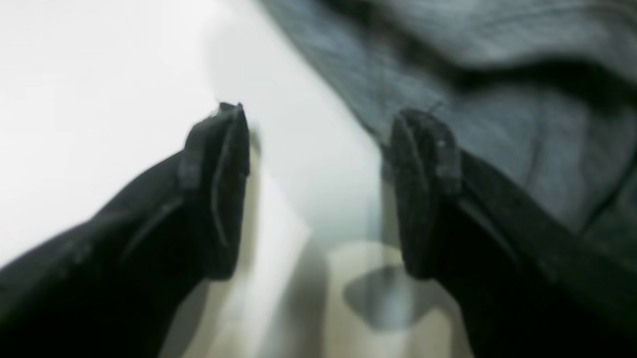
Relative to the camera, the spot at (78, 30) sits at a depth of 0.113 m.
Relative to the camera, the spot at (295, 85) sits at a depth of 0.134 m.
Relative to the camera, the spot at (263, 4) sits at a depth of 0.133 m.
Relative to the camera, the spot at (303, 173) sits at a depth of 0.133 m.
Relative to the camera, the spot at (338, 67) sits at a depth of 0.134 m.
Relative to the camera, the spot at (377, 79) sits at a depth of 0.138 m.
